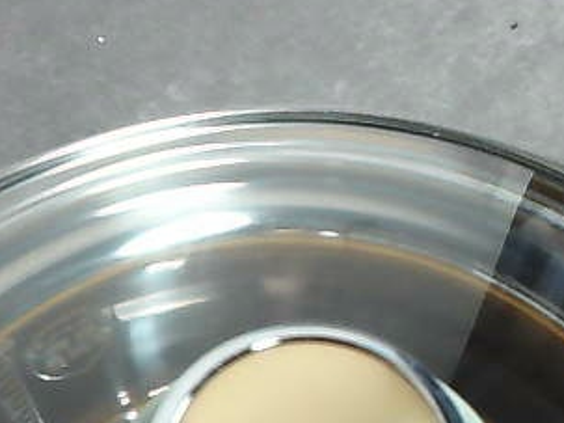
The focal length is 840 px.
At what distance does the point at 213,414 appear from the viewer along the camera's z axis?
0.108 m

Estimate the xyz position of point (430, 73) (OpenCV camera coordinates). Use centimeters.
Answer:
(7.9, -7.3, 45.4)

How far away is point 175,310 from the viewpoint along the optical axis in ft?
0.650

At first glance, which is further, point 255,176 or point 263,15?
point 263,15

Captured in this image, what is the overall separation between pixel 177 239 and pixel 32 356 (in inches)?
1.69

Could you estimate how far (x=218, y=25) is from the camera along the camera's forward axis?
47.2cm

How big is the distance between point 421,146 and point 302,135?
1.17 inches

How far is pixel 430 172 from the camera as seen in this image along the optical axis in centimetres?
20.2

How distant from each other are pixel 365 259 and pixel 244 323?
3.3 cm

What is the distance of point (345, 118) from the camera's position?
0.216 meters

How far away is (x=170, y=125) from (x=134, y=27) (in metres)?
0.272

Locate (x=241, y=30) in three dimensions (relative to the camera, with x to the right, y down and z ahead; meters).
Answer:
(-0.022, -0.097, 0.470)

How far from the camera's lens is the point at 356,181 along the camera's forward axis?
0.677 ft

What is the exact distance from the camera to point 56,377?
188mm

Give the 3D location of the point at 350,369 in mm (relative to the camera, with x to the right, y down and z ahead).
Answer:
(9, 21, 110)

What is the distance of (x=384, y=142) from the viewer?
0.686 ft

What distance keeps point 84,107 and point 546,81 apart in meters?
0.240

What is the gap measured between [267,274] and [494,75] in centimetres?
29.0

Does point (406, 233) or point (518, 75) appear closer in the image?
point (406, 233)

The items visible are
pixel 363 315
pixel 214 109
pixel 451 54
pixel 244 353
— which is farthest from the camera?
pixel 451 54

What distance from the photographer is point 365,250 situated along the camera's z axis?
20.3cm

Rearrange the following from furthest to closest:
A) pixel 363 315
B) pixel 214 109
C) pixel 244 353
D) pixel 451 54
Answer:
1. pixel 451 54
2. pixel 214 109
3. pixel 363 315
4. pixel 244 353

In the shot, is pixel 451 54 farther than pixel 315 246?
Yes
